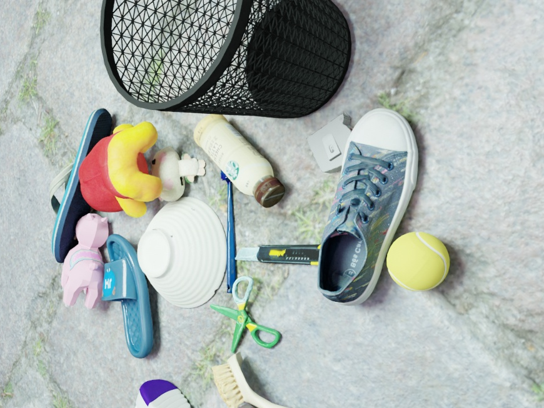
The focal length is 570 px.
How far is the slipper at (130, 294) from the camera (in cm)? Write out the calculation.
Opposite edges: (116, 234), (134, 356)
Actual span across the view: about 20.6 cm
Apparent span = sqrt((134 - 116)^2 + (356 - 234)^2) = 123 px
Depth = focal length * actual span / apparent span = 570 * 20.6 / 123 = 95.5 cm
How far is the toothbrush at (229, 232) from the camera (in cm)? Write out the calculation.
Opposite edges: (224, 174), (231, 292)
Actual span across the view: about 17.5 cm
Apparent span = sqrt((231 - 224)^2 + (292 - 174)^2) = 118 px
Depth = focal length * actual span / apparent span = 570 * 17.5 / 118 = 84.5 cm
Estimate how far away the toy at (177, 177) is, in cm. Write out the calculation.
Opposite edges: (170, 147), (170, 202)
Actual span across the view: about 8.7 cm
Apparent span = 202 - 147 = 55 px
Depth = focal length * actual span / apparent span = 570 * 8.7 / 55 = 90.2 cm
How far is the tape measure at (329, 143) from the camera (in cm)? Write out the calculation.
Opposite edges: (337, 116), (336, 172)
Actual span across the view: about 7.0 cm
Apparent span = sqrt((337 - 336)^2 + (172 - 116)^2) = 56 px
Depth = focal length * actual span / apparent span = 570 * 7.0 / 56 = 71.2 cm
